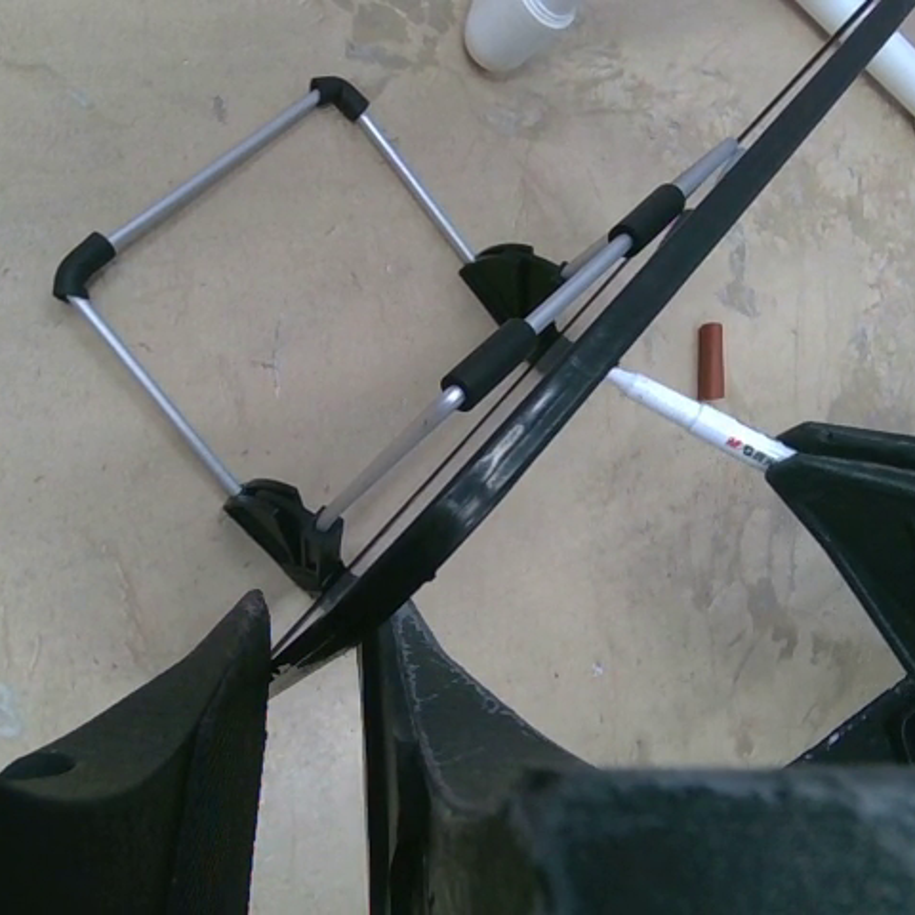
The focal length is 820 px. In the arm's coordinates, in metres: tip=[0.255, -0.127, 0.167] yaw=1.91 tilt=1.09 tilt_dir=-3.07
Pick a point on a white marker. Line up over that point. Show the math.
White marker: at (738, 439)
Where the gripper would land: (145, 607)
Gap right in the image ~ 0.140 m
Gap up in the image ~ 0.049 m
Image right, in the arm's axes = (cos(yaw), sin(yaw)) = (cos(1.91), sin(1.91)) = (-0.333, 0.943)
Image up, in the arm's axes = (-sin(yaw), cos(yaw)) = (-0.943, -0.333)
Move = gap right * image right + gap up * image up = 0.140 * (-0.333, 0.943) + 0.049 * (-0.943, -0.333) = (-0.093, 0.116) m
New position = tip + move = (0.255, -0.127) + (-0.093, 0.116) = (0.162, -0.011) m
Length of the move = sqrt((-0.093)**2 + 0.116**2) = 0.149 m
Lined up to begin with (within 0.02 m)? 0.149 >= 0.02, so no
